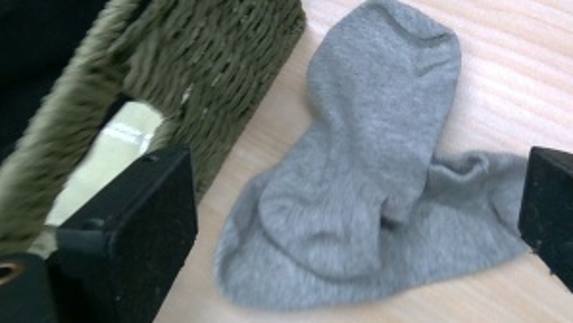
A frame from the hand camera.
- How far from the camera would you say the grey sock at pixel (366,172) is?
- 21.4 centimetres.
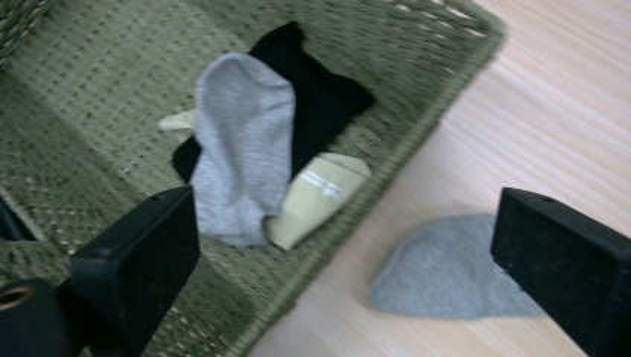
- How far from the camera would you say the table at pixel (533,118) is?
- 25.3 centimetres.
